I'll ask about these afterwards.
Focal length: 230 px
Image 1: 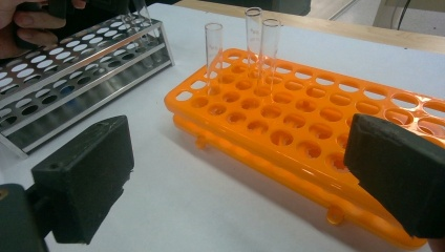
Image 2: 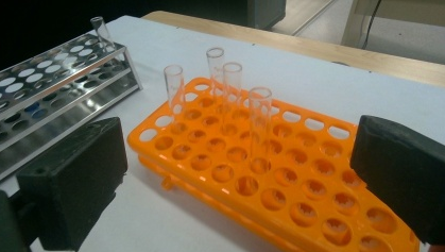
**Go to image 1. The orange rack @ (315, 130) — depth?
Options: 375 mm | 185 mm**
185 mm

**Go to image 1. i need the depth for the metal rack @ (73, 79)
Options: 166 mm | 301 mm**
301 mm

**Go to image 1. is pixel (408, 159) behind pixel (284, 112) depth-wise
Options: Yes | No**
No

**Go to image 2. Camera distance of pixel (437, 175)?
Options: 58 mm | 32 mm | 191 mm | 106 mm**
58 mm

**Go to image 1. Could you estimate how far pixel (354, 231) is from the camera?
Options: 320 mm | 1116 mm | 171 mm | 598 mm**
171 mm

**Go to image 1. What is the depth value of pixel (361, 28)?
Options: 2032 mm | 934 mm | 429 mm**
429 mm

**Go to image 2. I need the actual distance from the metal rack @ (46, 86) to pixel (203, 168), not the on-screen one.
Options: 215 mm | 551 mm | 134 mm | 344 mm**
215 mm

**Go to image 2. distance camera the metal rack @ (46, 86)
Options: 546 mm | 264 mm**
264 mm

